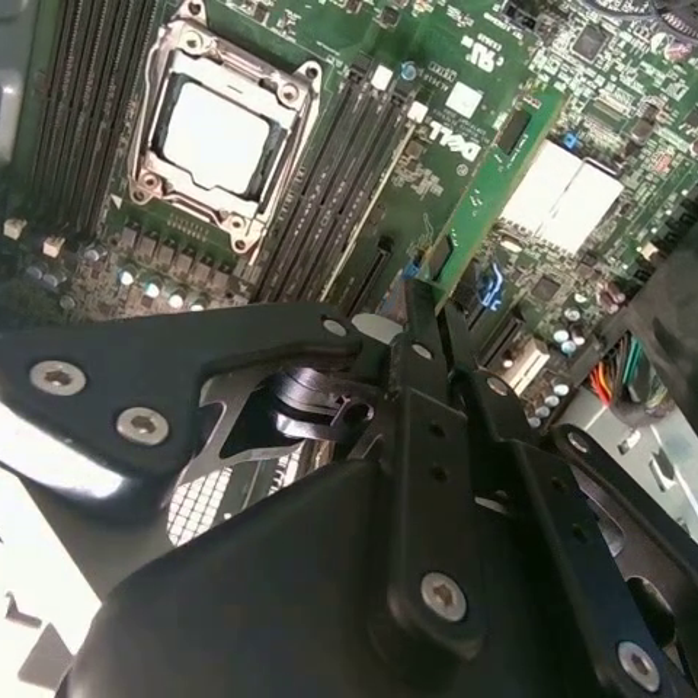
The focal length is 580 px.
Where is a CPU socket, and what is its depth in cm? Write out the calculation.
Pixel: (227, 119)
Edge pixels: (189, 213), (245, 51)
Size in pixels = sqrt((245 - 189)^2 + (213 - 51)^2) = 171 px
Actual size: about 8.2 cm
Depth = focal length * actual size / size in pixels = 580 * 8.2 / 171 = 27.8 cm
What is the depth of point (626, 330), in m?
0.29
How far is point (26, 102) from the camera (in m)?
0.27
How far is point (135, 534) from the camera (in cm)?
7.3
